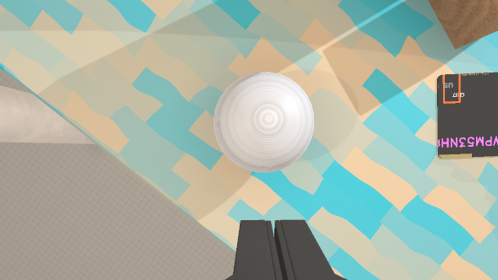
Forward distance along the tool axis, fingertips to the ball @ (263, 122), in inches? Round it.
3 in.
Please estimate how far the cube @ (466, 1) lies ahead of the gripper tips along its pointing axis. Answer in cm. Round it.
13 cm.
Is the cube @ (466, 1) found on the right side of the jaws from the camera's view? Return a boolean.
True
